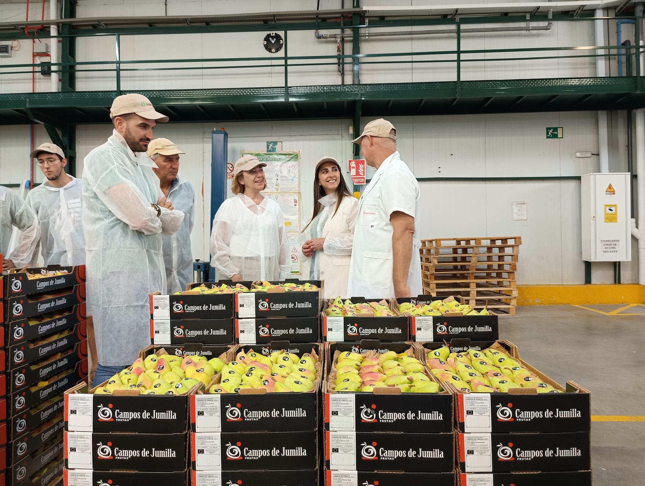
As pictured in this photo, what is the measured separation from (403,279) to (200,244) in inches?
255

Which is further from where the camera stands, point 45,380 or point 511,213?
point 511,213

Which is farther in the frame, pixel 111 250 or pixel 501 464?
pixel 111 250

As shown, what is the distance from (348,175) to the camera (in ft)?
28.5

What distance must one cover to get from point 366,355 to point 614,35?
9942 mm

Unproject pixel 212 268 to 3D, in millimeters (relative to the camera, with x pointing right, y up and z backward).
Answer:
(-1883, -429, -7102)

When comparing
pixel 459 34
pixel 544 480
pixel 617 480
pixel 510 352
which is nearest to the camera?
pixel 544 480

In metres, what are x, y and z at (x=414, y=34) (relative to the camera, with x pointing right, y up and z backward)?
(1.89, 4.26, -8.48)

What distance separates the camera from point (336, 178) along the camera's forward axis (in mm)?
4309

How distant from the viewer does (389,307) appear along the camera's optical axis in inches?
98.7

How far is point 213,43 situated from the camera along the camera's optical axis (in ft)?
28.2

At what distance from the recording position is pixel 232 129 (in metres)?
8.66

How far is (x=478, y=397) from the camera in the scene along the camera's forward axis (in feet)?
4.49

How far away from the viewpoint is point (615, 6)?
27.2ft

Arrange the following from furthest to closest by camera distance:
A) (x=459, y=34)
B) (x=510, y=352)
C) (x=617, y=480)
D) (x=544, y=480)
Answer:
1. (x=459, y=34)
2. (x=617, y=480)
3. (x=510, y=352)
4. (x=544, y=480)

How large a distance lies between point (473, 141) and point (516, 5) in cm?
266

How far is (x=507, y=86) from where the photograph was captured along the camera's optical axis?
7.43 metres

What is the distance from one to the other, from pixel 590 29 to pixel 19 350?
10697 millimetres

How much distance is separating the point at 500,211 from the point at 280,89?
201 inches

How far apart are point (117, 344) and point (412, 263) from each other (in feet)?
7.16

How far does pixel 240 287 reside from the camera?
264cm

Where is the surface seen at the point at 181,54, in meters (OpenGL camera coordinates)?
(-2.95, 3.94, -8.64)

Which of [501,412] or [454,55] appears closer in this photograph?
[501,412]
